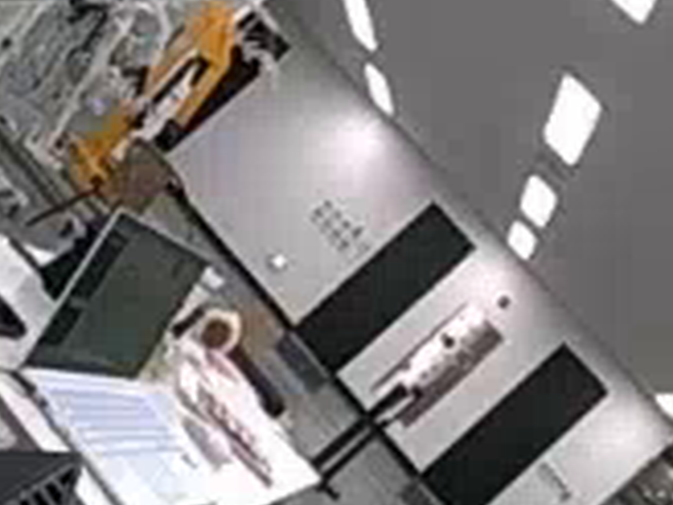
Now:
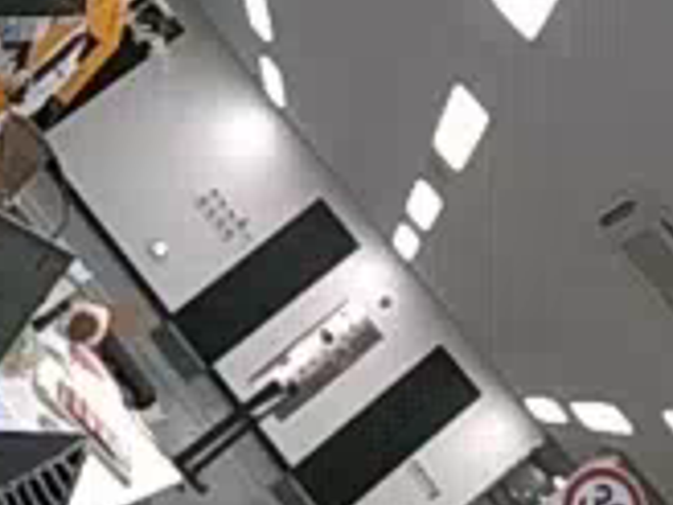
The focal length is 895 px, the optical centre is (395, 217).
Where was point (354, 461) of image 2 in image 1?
[483, 465]
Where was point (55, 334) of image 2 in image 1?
[191, 341]
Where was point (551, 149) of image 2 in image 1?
[669, 135]
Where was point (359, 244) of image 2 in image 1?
[474, 246]
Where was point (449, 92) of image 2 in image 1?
[558, 83]
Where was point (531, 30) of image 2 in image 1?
[640, 12]
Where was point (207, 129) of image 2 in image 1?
[318, 141]
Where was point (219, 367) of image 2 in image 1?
[343, 375]
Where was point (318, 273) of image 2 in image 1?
[435, 277]
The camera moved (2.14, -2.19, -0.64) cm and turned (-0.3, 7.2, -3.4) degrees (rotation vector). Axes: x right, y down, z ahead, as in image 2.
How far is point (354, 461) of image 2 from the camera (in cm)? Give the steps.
Match in image 1: (483, 465)
Lens distortion: small
Without the rotation = (483, 465) rotated by (0.3, -7.2, 3.4) degrees = (356, 461)
Shift in x = 356 - 354 = 2 px, too small to triangulate
Depth by eye ≈ 968.8 cm
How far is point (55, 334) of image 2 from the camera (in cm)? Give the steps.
Match in image 1: (191, 341)
Lens distortion: small
Without the rotation = (191, 341) rotated by (0.3, -7.2, 3.4) degrees = (62, 325)
Shift in y = 325 - 334 = -9 px, too small to triangulate
Depth by eye ≈ 188.3 cm
